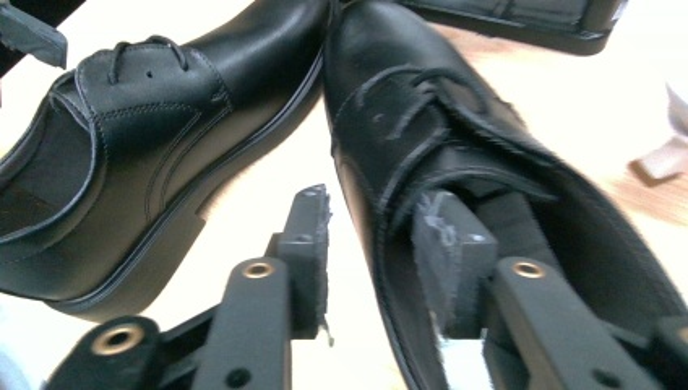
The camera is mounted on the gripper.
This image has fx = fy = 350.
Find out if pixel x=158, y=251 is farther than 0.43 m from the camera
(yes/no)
no
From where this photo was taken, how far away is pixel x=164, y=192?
The depth is 0.203 m.
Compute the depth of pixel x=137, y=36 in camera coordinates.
I'd say 0.381 m.
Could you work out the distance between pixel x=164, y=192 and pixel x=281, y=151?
Best guess: 0.083 m.
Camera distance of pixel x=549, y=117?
Somewhere near 0.209 m.
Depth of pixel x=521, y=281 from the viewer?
About 0.065 m from the camera.
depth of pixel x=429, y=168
It's 0.096 m away.
